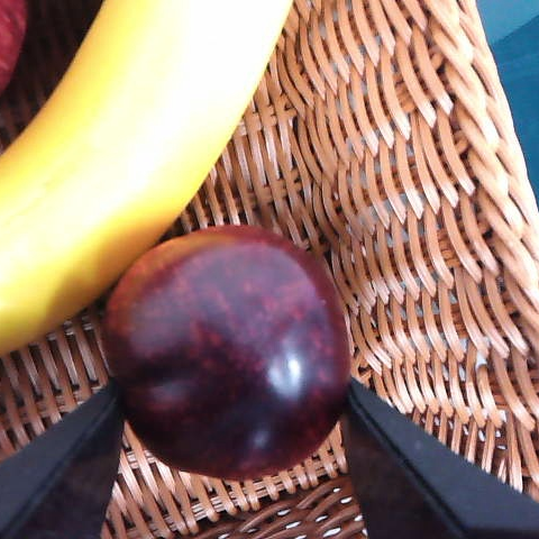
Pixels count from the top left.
[request] Planning a pinch grasp: is the plum narrower than the 10 cm finger gap? Yes or no?
[reply] yes
[request] Report the point-to-point distance between the plum at (226, 349) and the yellow banana at (70, 215). (in centimetres) Number only.
[reply] 4.7
